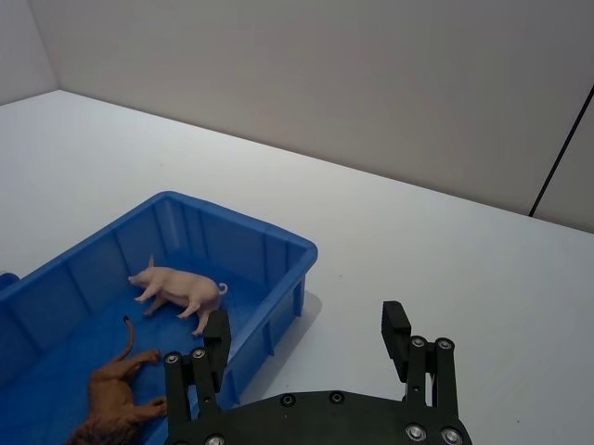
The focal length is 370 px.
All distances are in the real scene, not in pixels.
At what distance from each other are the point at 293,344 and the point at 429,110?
345 mm

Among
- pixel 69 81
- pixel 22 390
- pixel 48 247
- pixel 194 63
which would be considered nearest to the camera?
pixel 22 390

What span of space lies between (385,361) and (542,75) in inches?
13.80

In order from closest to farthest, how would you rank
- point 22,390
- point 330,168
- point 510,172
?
point 22,390, point 510,172, point 330,168

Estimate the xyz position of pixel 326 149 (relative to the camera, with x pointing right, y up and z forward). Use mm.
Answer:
(48, 116, 578)

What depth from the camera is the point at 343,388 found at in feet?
0.934

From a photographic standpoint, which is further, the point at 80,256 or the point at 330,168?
the point at 330,168

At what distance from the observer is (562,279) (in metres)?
0.386

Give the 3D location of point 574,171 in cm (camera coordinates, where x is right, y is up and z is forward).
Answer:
(33.2, 6.1, 43.0)

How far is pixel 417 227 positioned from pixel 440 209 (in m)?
0.055

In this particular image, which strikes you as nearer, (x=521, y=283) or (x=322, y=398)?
(x=322, y=398)

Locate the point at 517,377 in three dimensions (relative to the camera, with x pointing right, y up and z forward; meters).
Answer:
(0.182, -0.127, 0.296)

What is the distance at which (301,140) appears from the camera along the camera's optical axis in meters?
0.591

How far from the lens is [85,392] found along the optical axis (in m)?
0.273

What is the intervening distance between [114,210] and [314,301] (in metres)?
0.296

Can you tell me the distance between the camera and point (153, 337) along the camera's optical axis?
31.3 cm

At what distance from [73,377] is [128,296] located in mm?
83

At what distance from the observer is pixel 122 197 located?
498mm

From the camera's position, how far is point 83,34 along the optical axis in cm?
69.4

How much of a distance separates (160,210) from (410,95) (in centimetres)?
34.2

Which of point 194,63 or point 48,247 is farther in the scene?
point 194,63

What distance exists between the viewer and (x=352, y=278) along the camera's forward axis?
0.381 m

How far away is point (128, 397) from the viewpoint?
9.92 inches
